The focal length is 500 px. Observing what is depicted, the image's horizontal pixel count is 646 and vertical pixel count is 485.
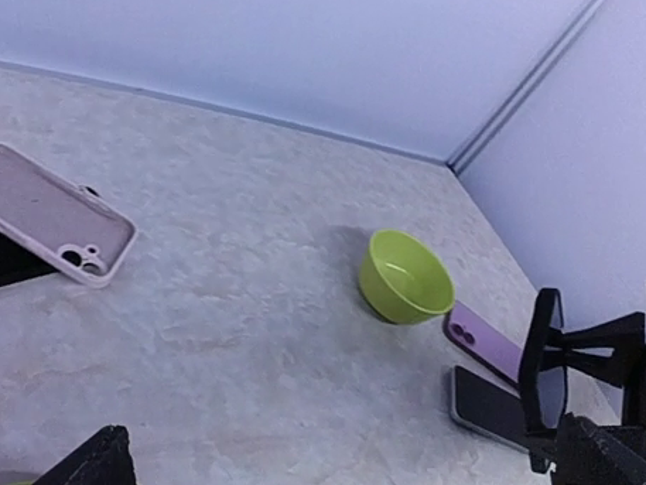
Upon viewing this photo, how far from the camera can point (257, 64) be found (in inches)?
24.64

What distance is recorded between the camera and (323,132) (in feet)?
2.505

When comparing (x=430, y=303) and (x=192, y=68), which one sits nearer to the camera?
(x=430, y=303)

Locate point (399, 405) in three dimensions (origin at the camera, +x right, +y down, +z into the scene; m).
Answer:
(0.070, 0.151, 0.444)

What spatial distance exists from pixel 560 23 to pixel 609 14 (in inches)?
3.98

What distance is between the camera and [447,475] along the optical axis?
41.1cm

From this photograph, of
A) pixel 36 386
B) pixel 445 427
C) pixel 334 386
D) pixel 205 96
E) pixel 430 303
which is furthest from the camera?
pixel 205 96

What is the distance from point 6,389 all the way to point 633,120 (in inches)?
35.88

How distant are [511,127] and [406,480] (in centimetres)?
74.3

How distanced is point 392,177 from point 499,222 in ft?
0.973

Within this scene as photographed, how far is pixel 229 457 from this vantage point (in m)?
0.321

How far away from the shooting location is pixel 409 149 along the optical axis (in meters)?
0.897

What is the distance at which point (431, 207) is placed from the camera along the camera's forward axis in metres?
0.771

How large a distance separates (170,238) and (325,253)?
0.178 m

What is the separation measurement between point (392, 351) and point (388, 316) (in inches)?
1.43

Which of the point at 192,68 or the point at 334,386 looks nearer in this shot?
the point at 334,386

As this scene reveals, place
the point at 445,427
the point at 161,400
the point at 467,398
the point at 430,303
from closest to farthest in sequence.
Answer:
the point at 161,400
the point at 445,427
the point at 467,398
the point at 430,303

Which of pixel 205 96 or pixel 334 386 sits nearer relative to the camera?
pixel 334 386

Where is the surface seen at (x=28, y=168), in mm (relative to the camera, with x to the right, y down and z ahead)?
(-243, -57, 361)

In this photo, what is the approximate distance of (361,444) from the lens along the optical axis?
0.388 meters

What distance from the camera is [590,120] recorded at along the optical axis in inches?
30.91

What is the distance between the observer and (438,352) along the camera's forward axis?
53.0 centimetres

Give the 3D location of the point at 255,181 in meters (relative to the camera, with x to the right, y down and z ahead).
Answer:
(-0.077, -0.068, 0.557)
